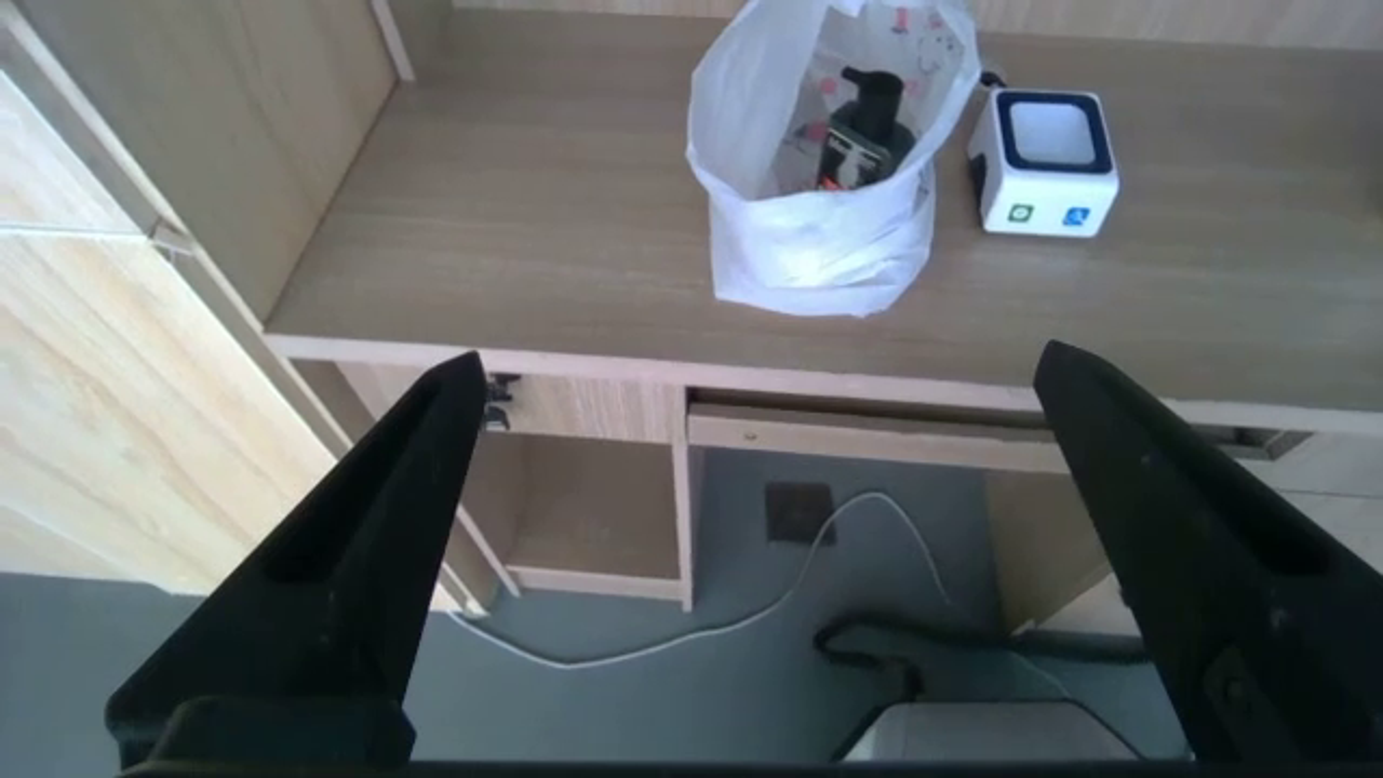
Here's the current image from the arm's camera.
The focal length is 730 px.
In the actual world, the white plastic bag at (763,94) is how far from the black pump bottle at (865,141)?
Around 11.7 centimeters
